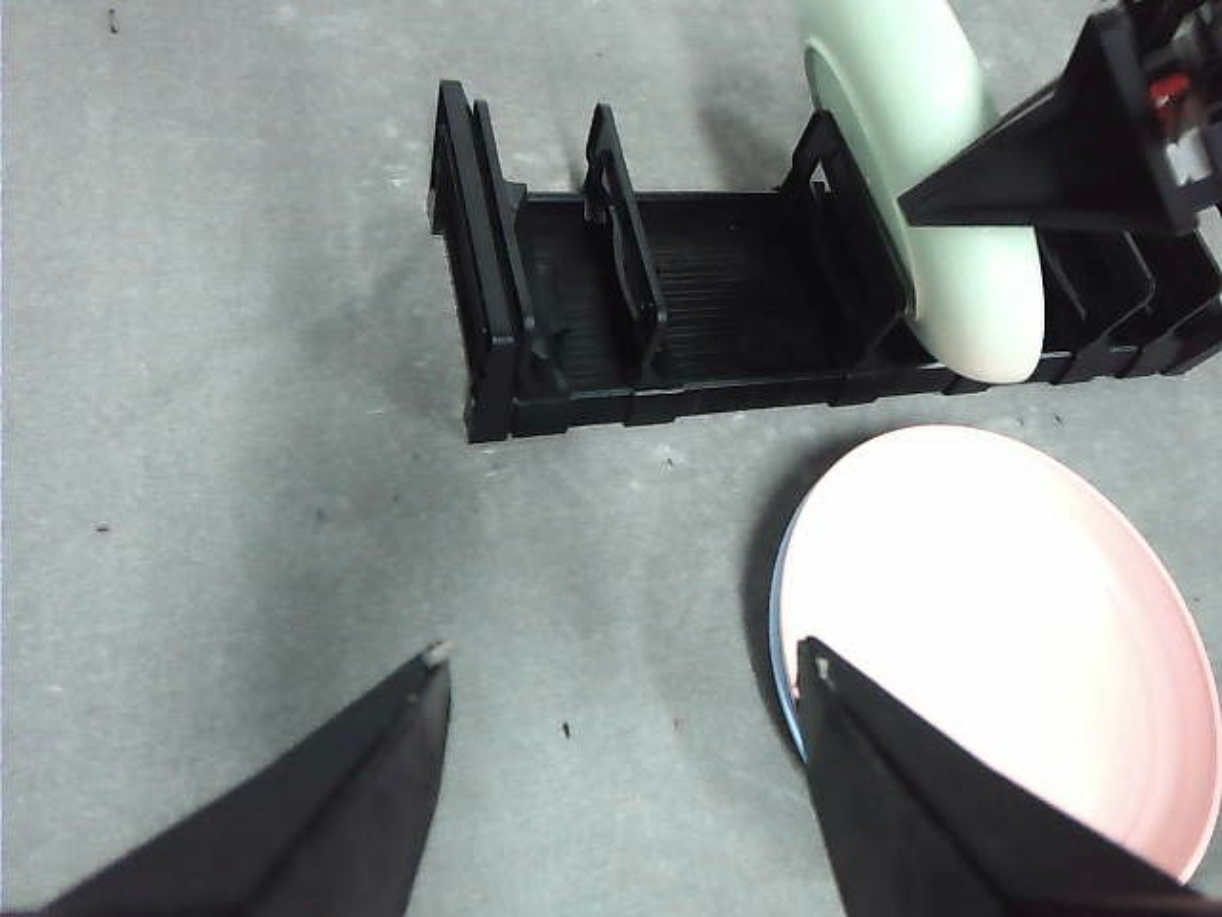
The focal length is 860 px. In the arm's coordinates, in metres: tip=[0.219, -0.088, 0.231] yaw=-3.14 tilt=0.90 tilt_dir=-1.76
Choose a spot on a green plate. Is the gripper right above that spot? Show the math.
Green plate: at (905, 104)
Spot straight below the gripper: (486, 841)
Error right in the image ≈ 0.101 m
Error up in the image ≈ 0.201 m
Image right, in the arm's axes = (cos(yaw), sin(yaw)) = (cos(-3.14), sin(-3.14)) = (-1.000, -0.002)
Image up, in the arm's axes = (-sin(yaw), cos(yaw)) = (0.002, -1.000)
Move = error right × image right + error up × image up = 0.101 × (-1.000, -0.002) + 0.201 × (0.002, -1.000) = (-0.101, -0.201) m
New position = tip + move = (0.219, -0.088) + (-0.101, -0.201) = (0.118, -0.289) m
Distance to move = √((-0.101)² + (-0.201)²) = 0.225 m
Lined up (within 0.02 m)? 0.225 ≥ 0.02, so no
